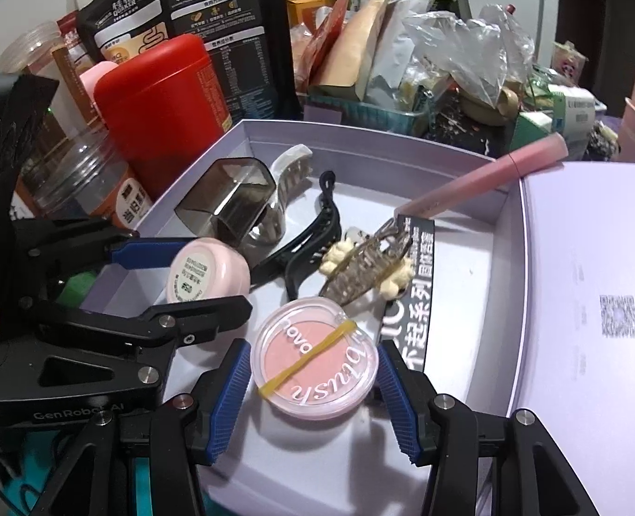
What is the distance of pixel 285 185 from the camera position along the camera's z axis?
197mm

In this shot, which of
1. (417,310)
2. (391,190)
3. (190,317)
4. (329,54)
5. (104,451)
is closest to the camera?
(104,451)

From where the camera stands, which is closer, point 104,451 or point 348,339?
point 104,451

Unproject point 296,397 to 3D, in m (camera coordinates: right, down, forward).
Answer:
(-0.008, 0.054, 0.101)

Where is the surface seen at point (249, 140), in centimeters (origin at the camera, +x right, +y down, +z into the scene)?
(-6.1, -10.6, 23.6)

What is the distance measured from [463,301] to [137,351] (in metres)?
0.173

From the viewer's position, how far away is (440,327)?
15.3cm

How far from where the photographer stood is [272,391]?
0.104 meters

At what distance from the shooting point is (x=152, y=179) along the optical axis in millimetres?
200

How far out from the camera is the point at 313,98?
0.271m

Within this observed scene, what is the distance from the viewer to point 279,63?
242 millimetres

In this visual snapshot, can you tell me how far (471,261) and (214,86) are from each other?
9.18 inches

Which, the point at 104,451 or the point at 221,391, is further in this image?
the point at 221,391

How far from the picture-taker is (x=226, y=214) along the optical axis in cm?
14.0

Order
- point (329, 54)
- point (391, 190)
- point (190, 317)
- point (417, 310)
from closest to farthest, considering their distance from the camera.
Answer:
point (190, 317) → point (417, 310) → point (391, 190) → point (329, 54)

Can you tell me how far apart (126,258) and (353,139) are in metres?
0.169

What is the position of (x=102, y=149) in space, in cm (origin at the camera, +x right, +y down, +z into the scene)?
(-15.3, -7.9, 15.2)

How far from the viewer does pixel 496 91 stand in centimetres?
19.6

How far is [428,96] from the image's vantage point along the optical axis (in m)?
0.223

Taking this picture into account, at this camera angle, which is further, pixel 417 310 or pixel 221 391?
pixel 417 310

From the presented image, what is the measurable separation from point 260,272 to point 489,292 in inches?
5.80

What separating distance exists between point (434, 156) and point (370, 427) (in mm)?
171

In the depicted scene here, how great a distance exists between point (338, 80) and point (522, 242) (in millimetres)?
212
